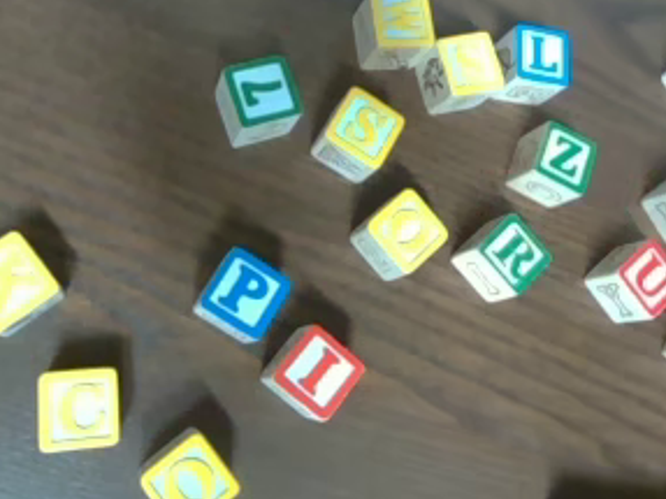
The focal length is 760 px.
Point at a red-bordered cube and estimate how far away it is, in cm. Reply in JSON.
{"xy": [314, 370], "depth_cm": 32.0}
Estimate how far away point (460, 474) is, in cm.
35.8
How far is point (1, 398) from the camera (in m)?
0.312
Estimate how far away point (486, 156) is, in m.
0.396
